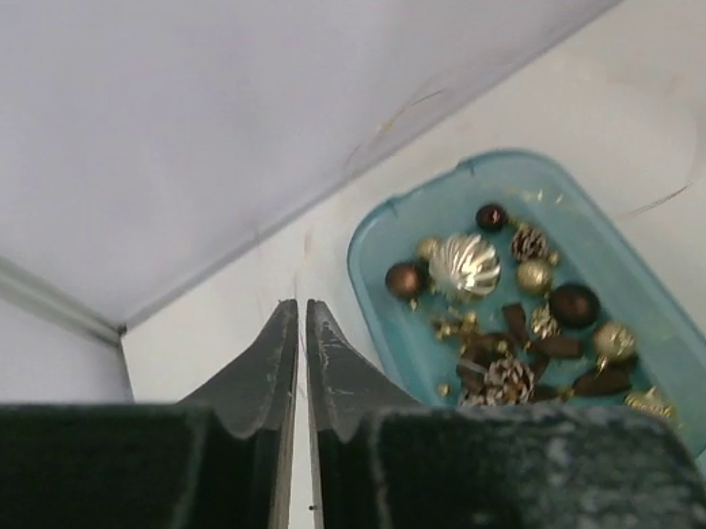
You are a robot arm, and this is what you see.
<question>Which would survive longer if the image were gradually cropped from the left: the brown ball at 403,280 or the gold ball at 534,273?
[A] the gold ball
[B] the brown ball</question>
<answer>A</answer>
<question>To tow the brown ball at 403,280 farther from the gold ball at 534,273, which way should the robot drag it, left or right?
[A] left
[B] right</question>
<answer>A</answer>
